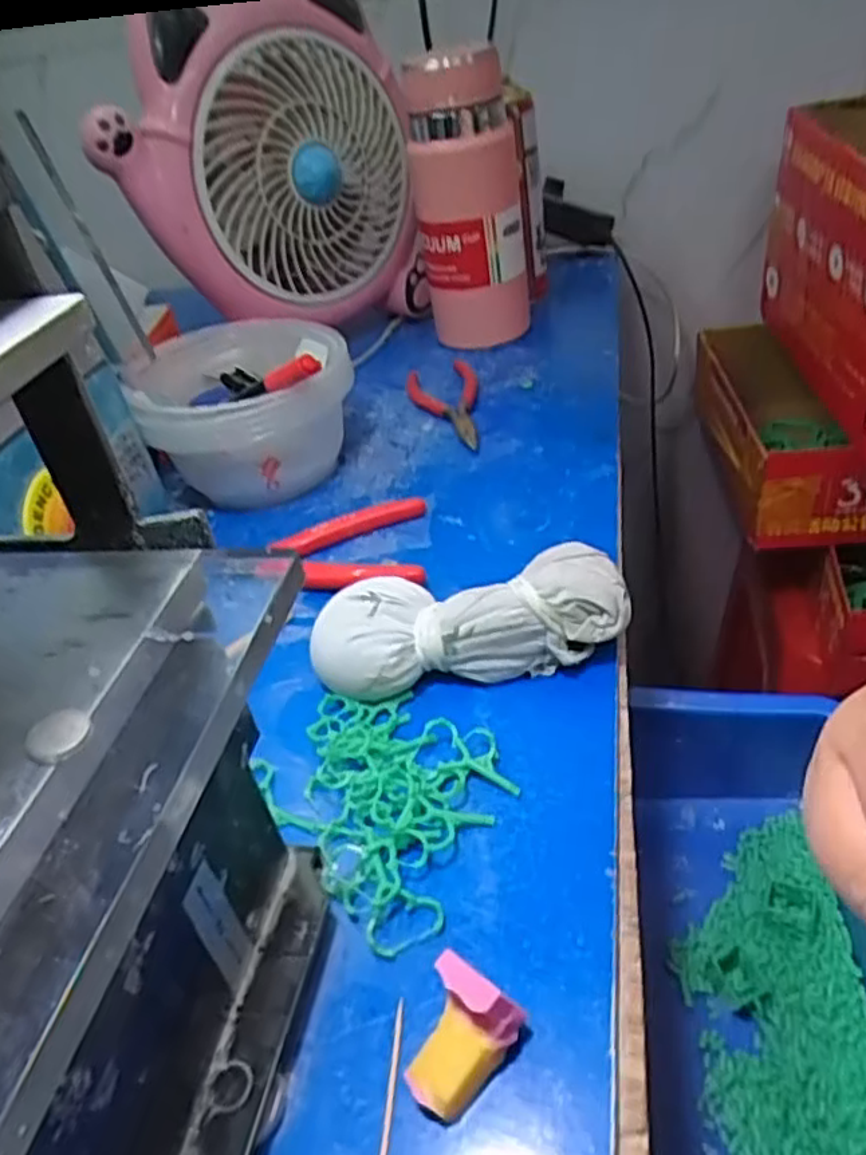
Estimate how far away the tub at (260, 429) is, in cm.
50.9
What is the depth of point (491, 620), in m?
0.337
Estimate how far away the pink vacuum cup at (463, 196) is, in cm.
60.0
